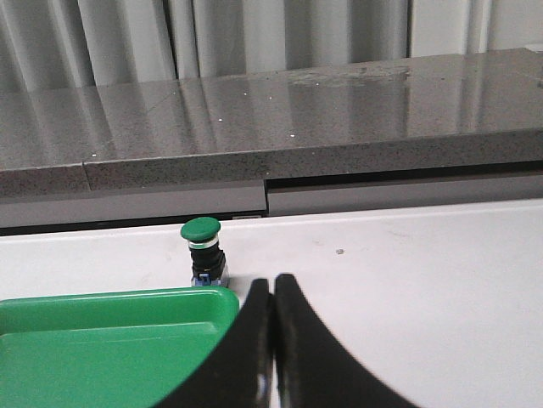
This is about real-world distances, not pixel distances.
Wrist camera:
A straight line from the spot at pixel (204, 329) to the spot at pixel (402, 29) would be 935 mm long.
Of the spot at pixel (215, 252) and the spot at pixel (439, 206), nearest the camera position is the spot at pixel (215, 252).
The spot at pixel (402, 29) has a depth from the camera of 1047 mm.
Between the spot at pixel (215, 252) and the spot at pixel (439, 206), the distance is 309 mm.
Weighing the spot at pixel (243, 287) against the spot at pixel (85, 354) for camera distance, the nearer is the spot at pixel (85, 354).
